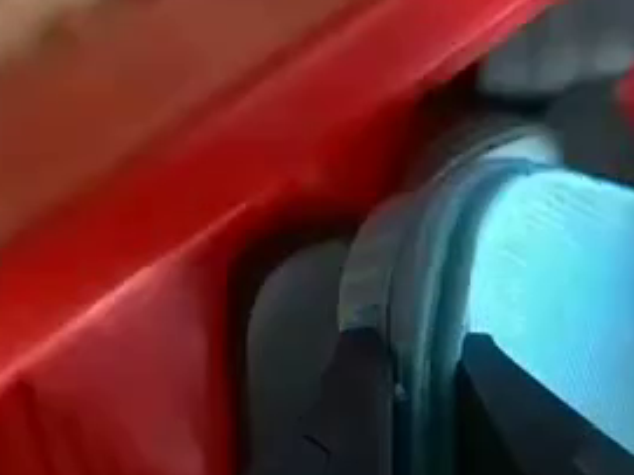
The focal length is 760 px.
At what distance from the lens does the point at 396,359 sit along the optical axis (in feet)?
0.322

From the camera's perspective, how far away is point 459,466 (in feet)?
0.263

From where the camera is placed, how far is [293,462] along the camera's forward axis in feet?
0.226

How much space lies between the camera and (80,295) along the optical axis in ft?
0.376

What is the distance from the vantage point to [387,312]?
4.22 inches

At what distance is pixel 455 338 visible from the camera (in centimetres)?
10.0

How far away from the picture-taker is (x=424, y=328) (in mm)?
100

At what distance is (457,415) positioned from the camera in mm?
80

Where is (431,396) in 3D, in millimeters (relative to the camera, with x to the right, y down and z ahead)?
(14, 19, 92)

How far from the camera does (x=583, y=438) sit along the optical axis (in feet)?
0.236
